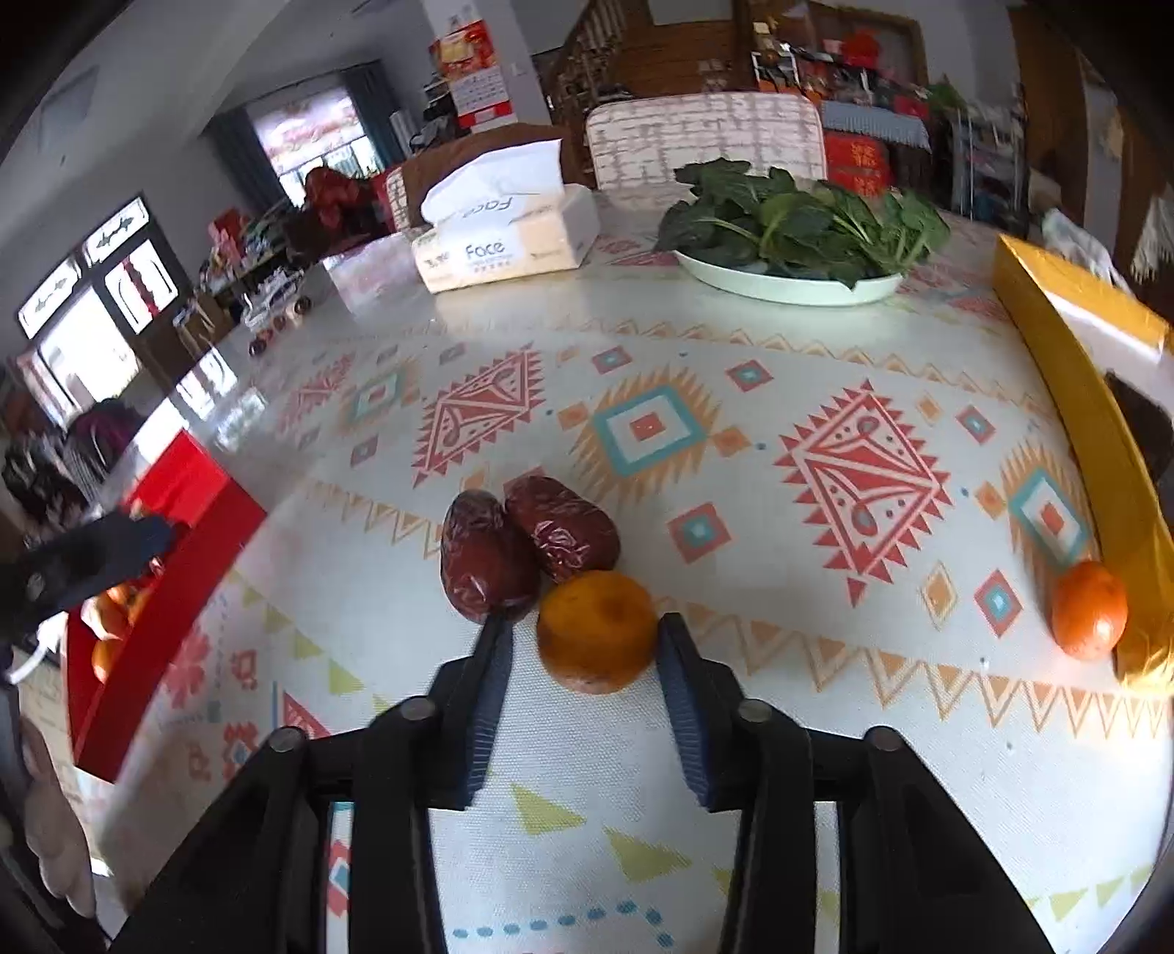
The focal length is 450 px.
Set the gripper width for the small orange at pixel (596,624): how wide is it? [inches] 1.2
distance from the small orange at pixel (596,624) to the tissue box at pixel (511,236)? [inches] 11.9
Which one is deeper in the image, the small orange at pixel (596,624) or the tissue box at pixel (511,236)? tissue box
